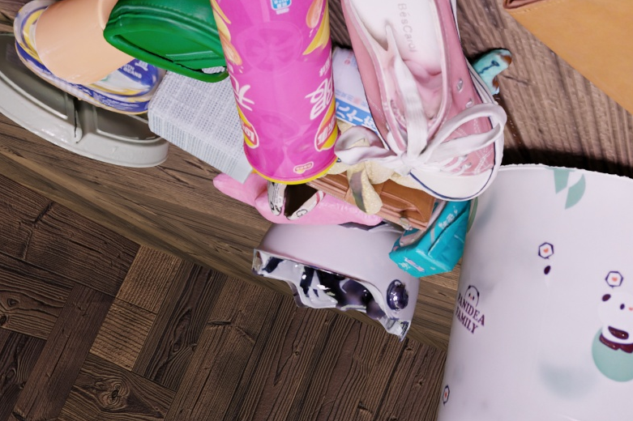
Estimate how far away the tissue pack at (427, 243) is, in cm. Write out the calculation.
Edge pixels: (394, 263), (471, 201)
Physical size ≈ 10.8 cm
Size in the image = √((471 − 394)² + (263 − 201)²) = 99 px
Focal length ≈ 740 px
Depth = focal length × physical size ÷ size in the image = 740 × 10.8 ÷ 99 = 80.7 cm
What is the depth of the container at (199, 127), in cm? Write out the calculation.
Edge pixels: (148, 108), (252, 168)
Physical size ≈ 11.6 cm
Size in the image = √((252 − 148)² + (168 − 108)²) = 120 px
Depth = focal length × physical size ÷ size in the image = 740 × 11.6 ÷ 120 = 71.5 cm
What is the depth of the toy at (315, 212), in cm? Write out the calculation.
Edge pixels: (213, 179), (379, 224)
Physical size ≈ 20.7 cm
Size in the image = √((379 − 213)² + (224 − 179)²) = 172 px
Depth = focal length × physical size ÷ size in the image = 740 × 20.7 ÷ 172 = 89.1 cm
